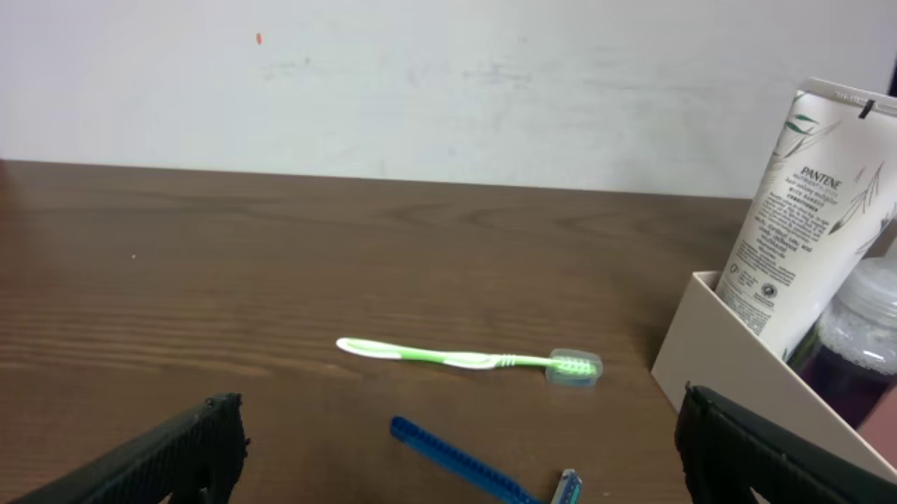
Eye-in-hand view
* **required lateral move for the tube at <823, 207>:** right
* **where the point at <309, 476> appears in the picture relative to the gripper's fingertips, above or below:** below
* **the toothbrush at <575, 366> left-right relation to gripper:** right
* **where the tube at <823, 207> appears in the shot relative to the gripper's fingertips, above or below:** above
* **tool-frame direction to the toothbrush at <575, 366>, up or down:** down
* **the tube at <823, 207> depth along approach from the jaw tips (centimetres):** 13.1
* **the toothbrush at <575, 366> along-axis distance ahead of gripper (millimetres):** 178
